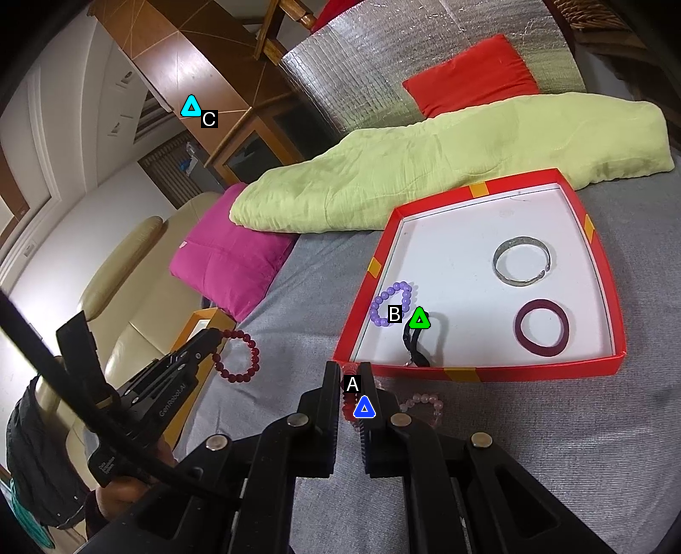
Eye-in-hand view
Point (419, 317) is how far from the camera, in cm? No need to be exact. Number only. 26
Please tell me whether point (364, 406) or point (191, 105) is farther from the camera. point (191, 105)
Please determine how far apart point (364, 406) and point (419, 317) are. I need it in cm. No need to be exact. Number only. 18
